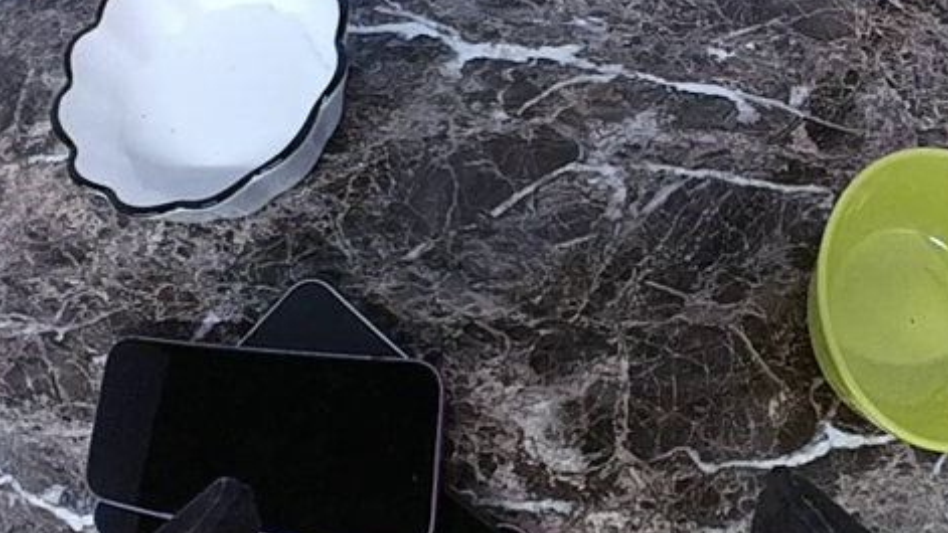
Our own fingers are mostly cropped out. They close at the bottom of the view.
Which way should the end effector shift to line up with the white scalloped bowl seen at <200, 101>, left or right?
Left.

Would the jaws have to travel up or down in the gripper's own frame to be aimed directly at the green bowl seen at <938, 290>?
Down.

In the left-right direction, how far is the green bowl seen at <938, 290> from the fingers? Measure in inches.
Right 7.1 inches.

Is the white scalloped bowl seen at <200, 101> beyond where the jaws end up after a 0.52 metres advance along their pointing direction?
No.

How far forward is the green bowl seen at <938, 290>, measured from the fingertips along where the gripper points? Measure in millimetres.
141 millimetres.

